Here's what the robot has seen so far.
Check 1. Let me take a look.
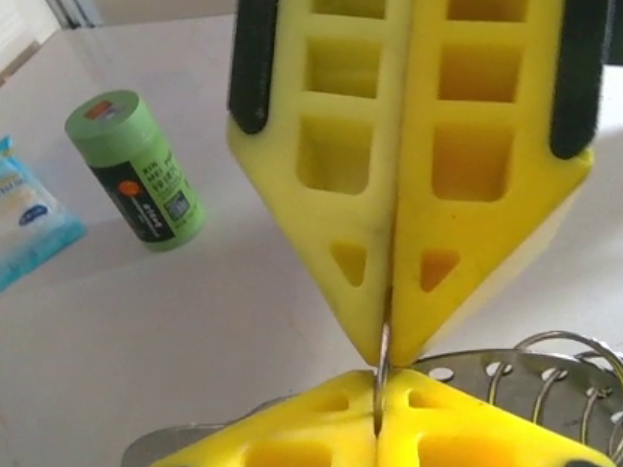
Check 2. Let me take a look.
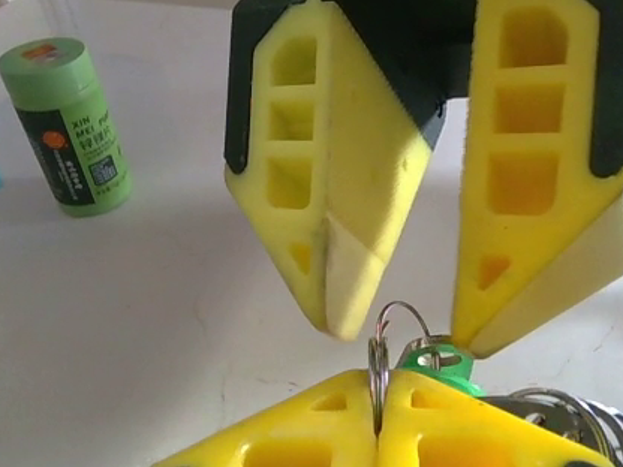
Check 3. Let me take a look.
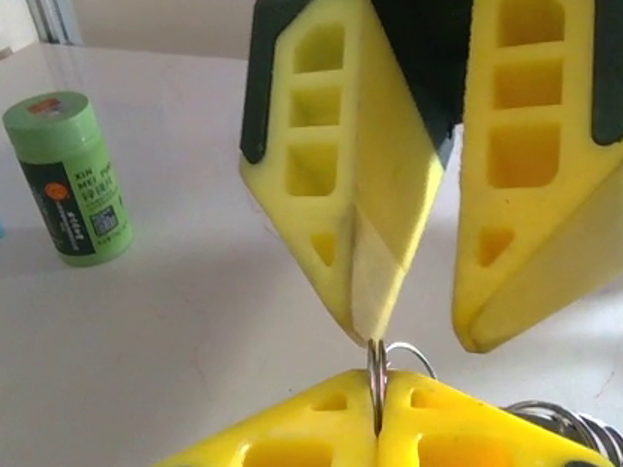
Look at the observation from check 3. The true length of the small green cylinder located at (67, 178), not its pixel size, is 5 inches.
